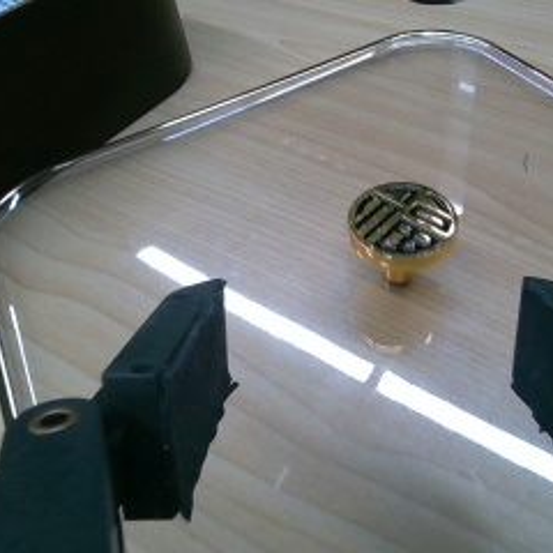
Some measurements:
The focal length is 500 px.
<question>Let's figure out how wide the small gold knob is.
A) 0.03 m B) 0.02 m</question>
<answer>A</answer>
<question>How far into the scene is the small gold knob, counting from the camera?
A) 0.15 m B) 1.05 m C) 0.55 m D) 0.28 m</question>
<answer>A</answer>
